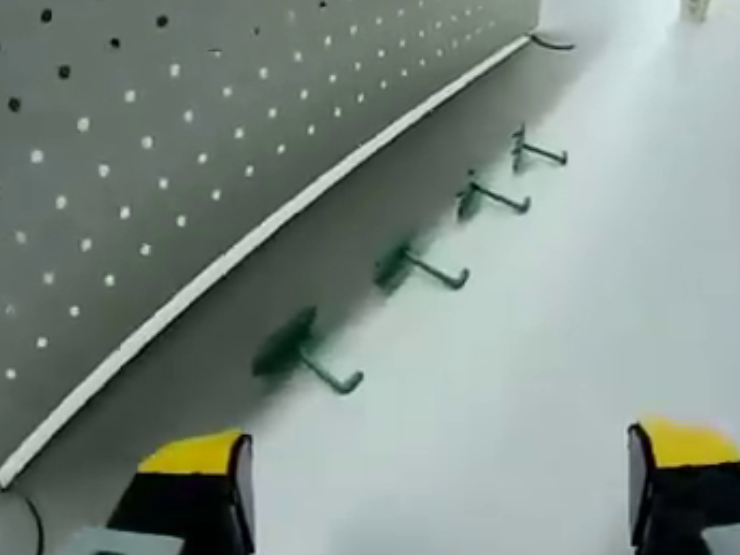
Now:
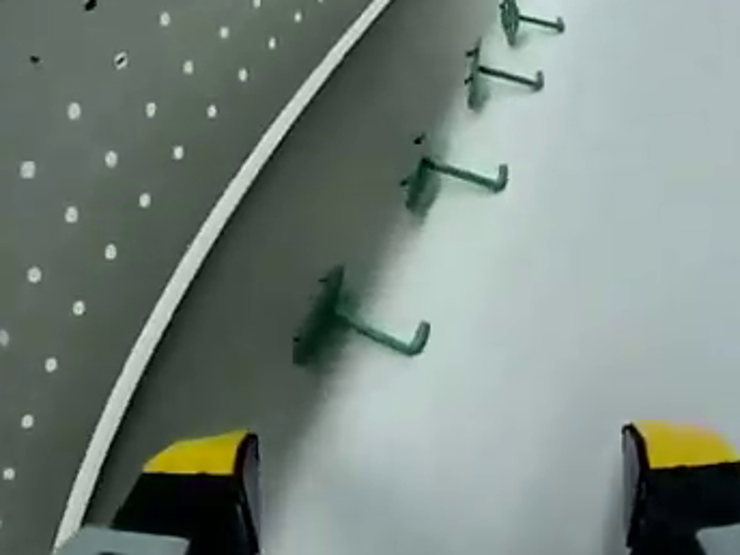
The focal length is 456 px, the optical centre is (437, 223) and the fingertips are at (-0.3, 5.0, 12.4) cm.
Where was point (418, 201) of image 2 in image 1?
[387, 281]
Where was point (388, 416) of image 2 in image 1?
[309, 435]
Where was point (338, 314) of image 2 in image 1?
[298, 349]
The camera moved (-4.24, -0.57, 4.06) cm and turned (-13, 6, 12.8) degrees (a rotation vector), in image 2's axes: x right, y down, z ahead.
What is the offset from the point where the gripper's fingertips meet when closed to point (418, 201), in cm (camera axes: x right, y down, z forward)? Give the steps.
In image 1: (387, 281)
Lens distortion: small
Corrected for the turn = (387, 281) rotated by (13, -6, -12.8) degrees = (341, 193)
Disparity in x = 341 − 418 = -77 px
Pixels from centre = 341 − 437 = -96 px
Depth = (focal length × move right − pixels from centre × move ahead) ÷ disparity = (456 × (-4.24) − (-96) × 4.06) ÷ (-77) = (-1933.44 − (-389.76)) ÷ (-77) = -1543.68 ÷ (-77) = 20.0 cm
Right of the camera = (x − centre x) × depth ÷ focal length = (418 − 437) × 20.0 ÷ 456 = -0.8 cm
Down from the camera = (y − centre y) × depth ÷ focal length = (201 − 223) × 20.0 ÷ 456 = -1.0 cm
Offset = (right, down, depth) − fingertips = (-0.8, -1.0, 20.0) − (-0.3, 5.0, 12.4) = (-0.5, -6.0, 7.6) cm
Between the fingers? no
